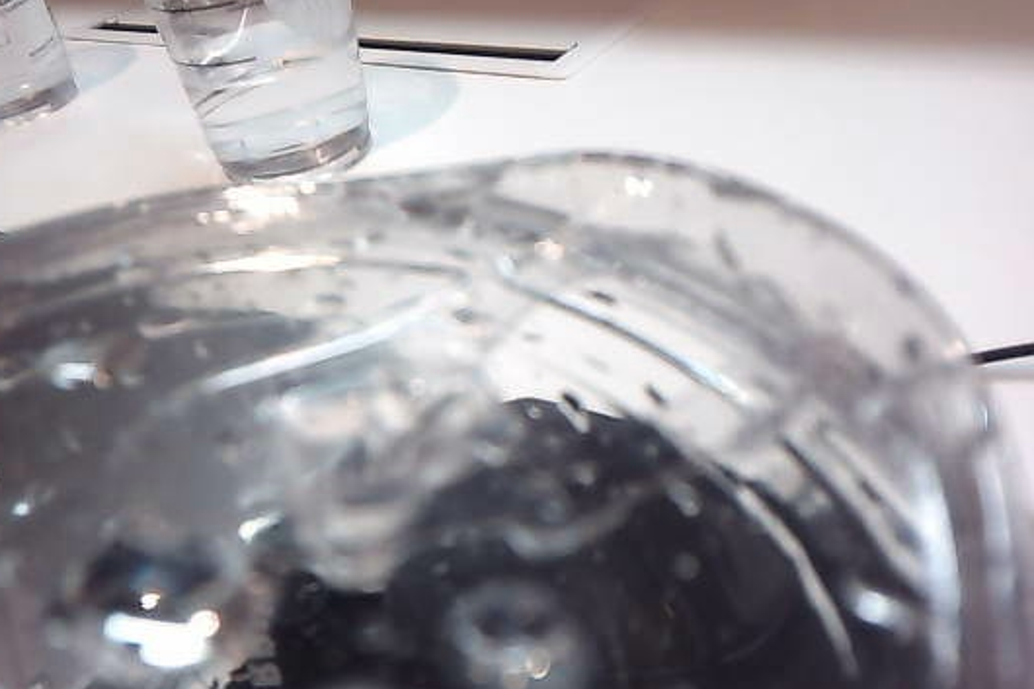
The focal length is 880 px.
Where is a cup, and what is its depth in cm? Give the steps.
Pixel: (268, 67)
Endpoints: (183, 89), (359, 65)
Span in the image = √((359 − 183)² + (89 − 65)²) = 178 px
Actual span ≈ 6.8 cm
Distance = focal length × actual span ÷ span in the image = 880 × 6.8 ÷ 178 = 33.6 cm
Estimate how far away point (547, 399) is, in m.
0.318
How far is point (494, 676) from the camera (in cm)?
23.4
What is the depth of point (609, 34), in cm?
41.3
